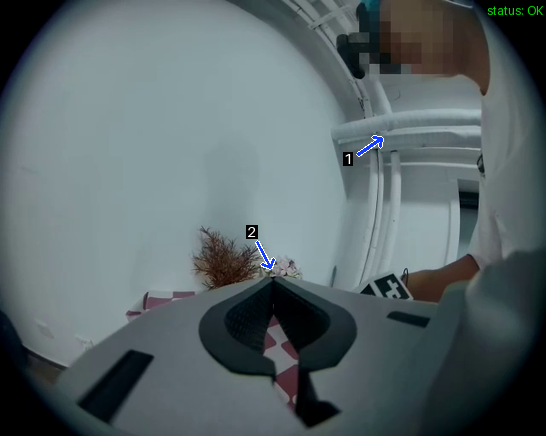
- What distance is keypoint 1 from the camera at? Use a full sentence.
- Keypoint 1 is at a depth of 80.8 cm.
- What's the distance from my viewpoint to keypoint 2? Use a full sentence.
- Keypoint 2 lies at roughly 58.0 cm from the camera.
